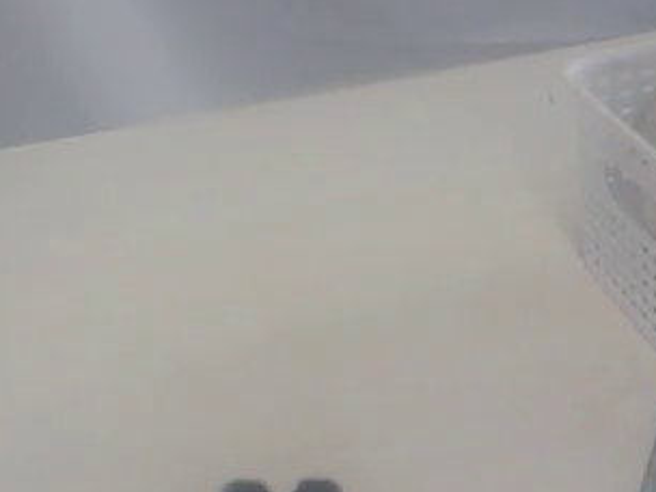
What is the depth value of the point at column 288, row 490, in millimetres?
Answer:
401 mm.
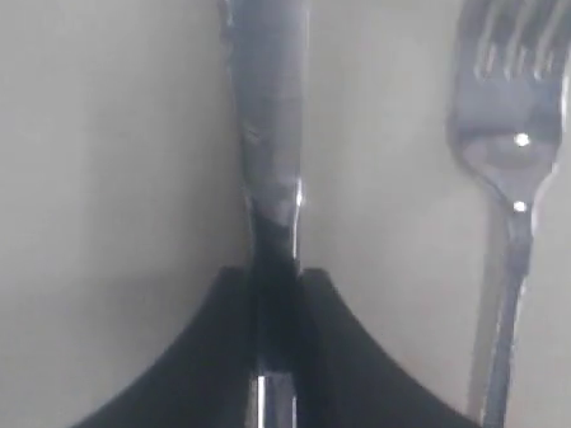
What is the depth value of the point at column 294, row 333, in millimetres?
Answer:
120 mm.
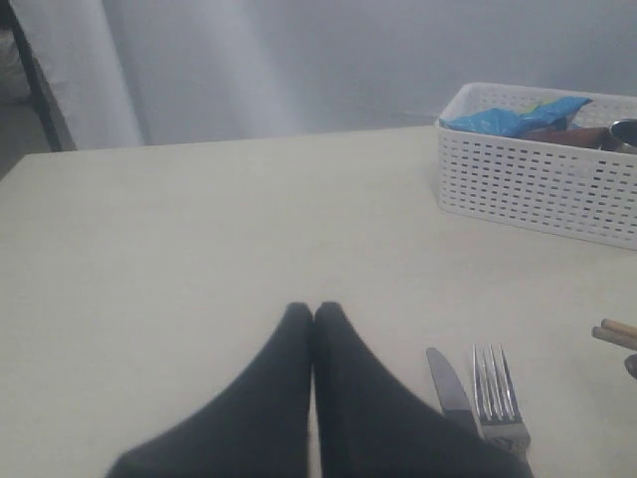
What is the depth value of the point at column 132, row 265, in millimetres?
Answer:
457 mm.
